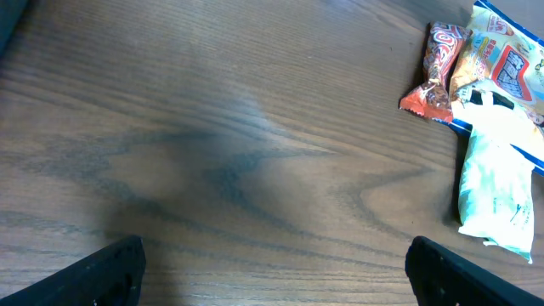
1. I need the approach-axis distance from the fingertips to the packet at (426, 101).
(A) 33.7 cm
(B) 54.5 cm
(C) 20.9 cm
C
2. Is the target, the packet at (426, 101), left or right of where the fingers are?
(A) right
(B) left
A
